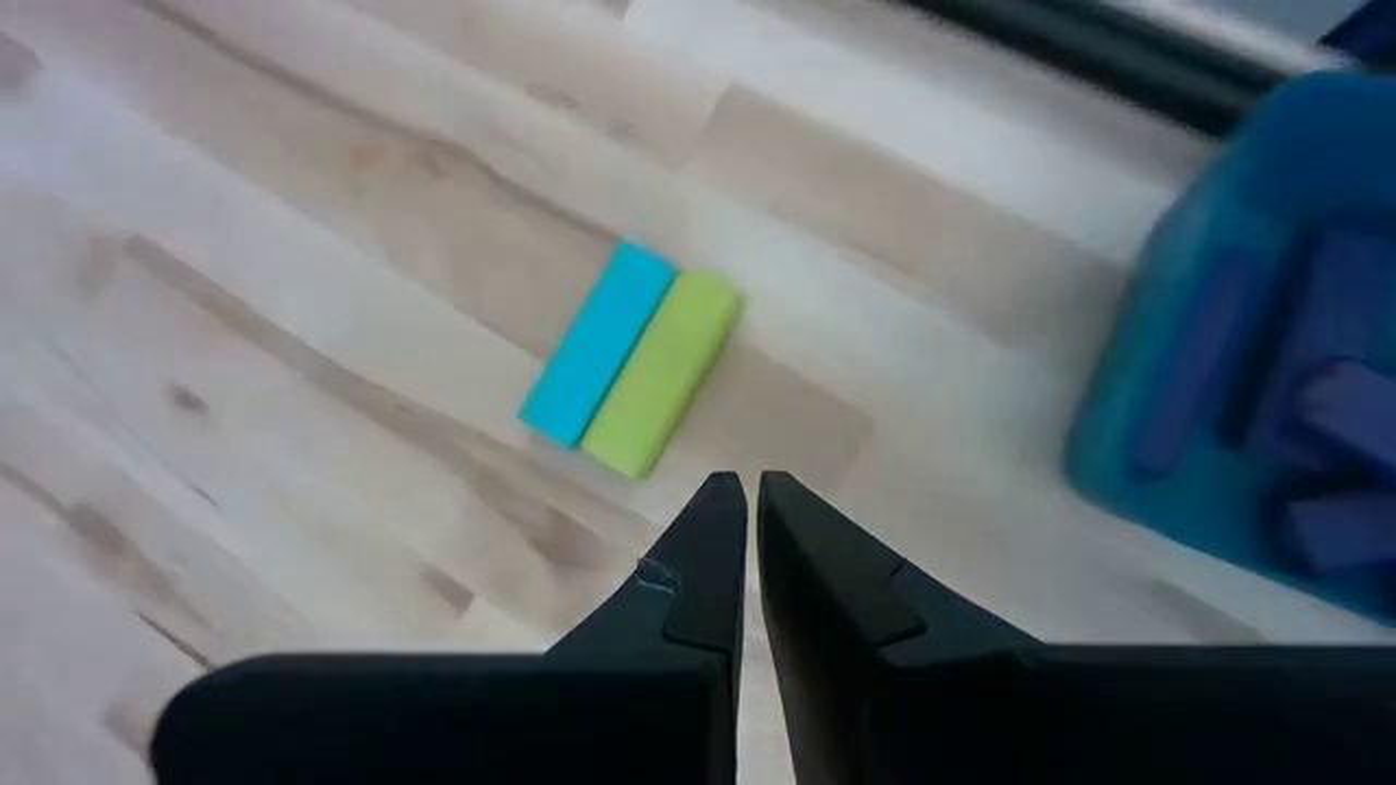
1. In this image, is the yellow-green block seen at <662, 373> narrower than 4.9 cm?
yes
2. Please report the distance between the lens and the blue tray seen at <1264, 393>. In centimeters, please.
22 cm
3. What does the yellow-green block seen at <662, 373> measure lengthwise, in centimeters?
8 cm
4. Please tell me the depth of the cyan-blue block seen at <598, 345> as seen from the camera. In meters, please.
0.26 m
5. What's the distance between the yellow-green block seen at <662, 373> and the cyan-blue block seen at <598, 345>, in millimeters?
26 mm
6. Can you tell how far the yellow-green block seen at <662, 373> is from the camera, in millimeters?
251 mm
